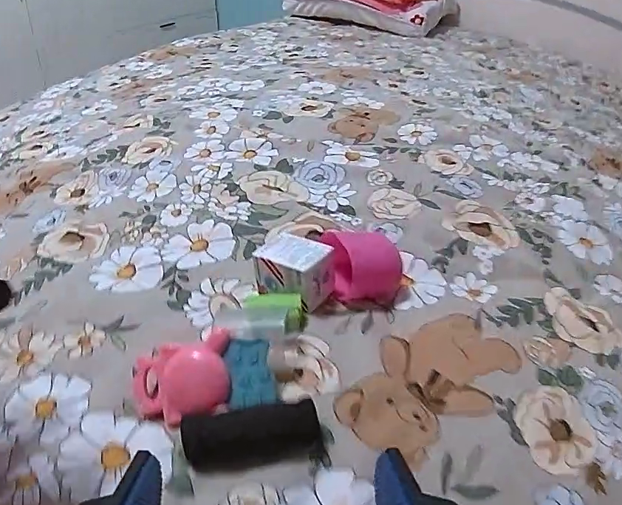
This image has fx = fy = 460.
Q: Where along the depth axis is the small printed carton seen at (295, 268), counting from the camera? Answer in millimeters. Return JSON.
A: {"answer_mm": 361}
Q: How much distance separates the camera from the spot at pixel (531, 377)? Answer in millimeters. Return JSON.
A: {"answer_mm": 318}
Q: Distance between the black foam roll seen at (250, 434) and the small printed carton seen at (295, 268) please
Answer in millimeters. Return JSON.
A: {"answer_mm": 146}
Q: In the actual world, the spot at pixel (235, 431) is how far from the green block seen at (282, 304)? Answer in millimeters. Return JSON.
A: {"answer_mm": 125}
Q: Estimate, in the real 3D scene, the distance from the pink cup seen at (363, 268) to the pink plastic toy seen at (186, 380). Answer in millimeters. Return JSON.
A: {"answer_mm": 171}
